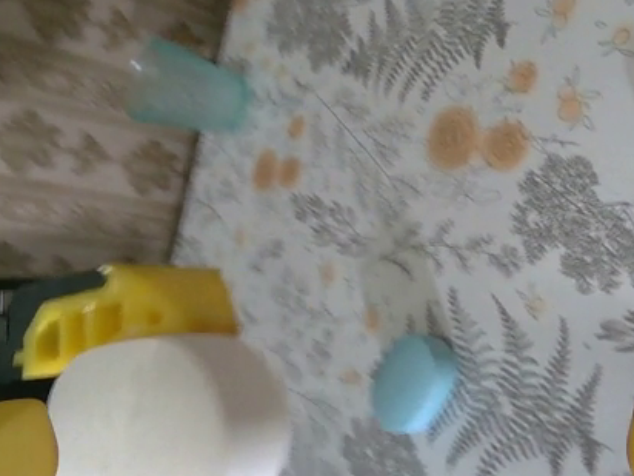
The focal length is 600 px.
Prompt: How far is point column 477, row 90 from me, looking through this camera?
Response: Approx. 0.357 m.

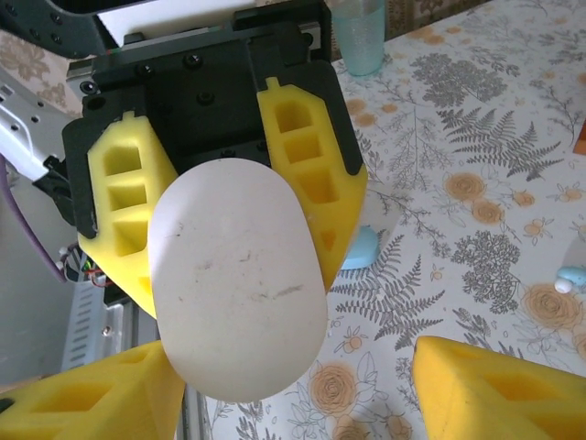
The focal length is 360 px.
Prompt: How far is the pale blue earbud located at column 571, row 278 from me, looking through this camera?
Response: Approx. 0.292 m.

